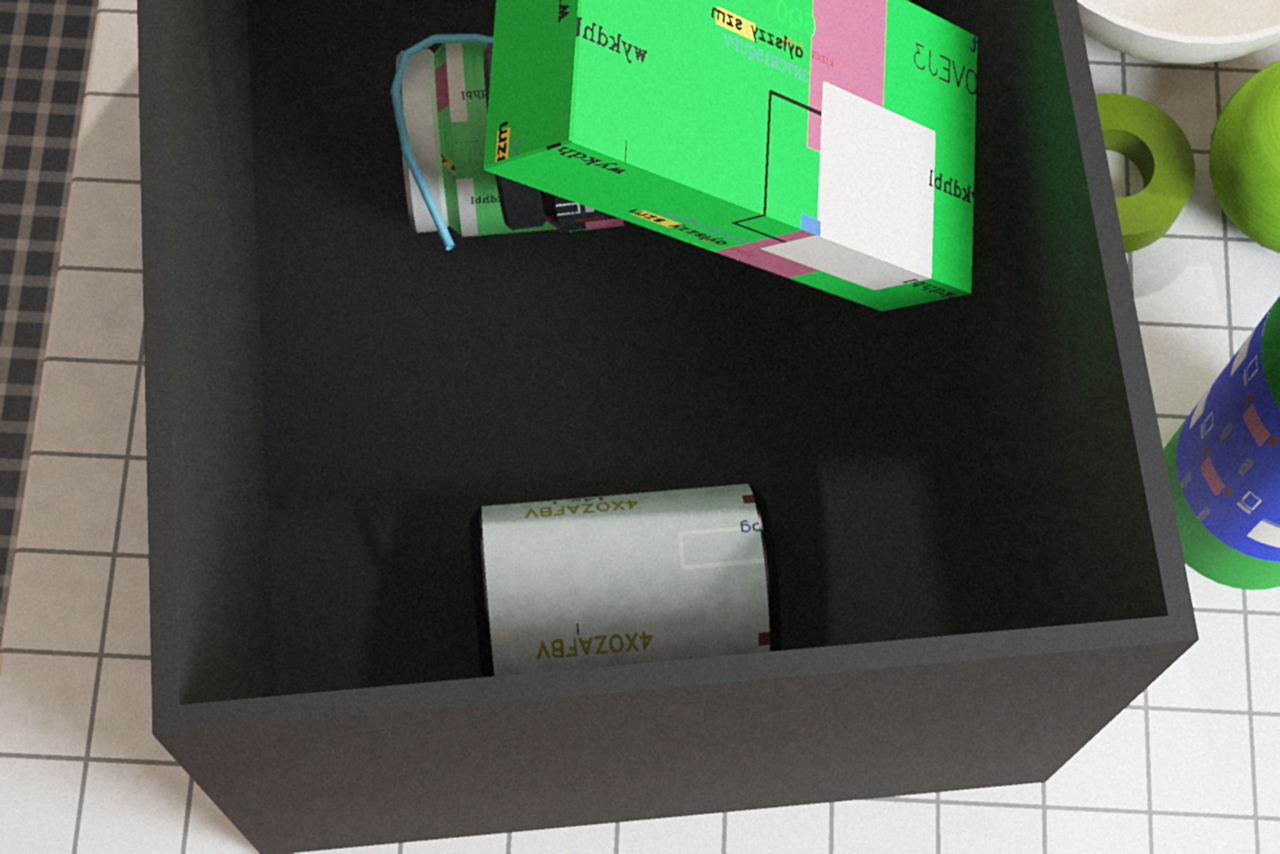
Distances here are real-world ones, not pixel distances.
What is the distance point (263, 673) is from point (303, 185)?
21.9cm

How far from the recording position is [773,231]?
2.185 ft

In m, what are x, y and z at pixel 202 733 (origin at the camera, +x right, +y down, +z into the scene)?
(-0.124, 0.087, 0.610)

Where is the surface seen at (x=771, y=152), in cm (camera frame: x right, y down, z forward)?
(4.0, -8.4, 65.6)

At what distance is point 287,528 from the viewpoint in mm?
852

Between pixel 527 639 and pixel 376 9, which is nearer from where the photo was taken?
pixel 527 639

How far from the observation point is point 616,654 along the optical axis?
776 millimetres

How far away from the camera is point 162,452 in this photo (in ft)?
2.077

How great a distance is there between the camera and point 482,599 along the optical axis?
2.526 ft

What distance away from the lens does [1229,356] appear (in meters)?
0.891

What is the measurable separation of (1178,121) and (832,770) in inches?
13.59

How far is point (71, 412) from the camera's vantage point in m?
0.870

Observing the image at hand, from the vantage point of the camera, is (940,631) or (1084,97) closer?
(1084,97)

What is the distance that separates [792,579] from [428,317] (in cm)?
18.4

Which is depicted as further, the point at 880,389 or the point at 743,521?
the point at 880,389

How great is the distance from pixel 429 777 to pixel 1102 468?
0.781ft

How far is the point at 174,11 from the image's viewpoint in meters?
0.712
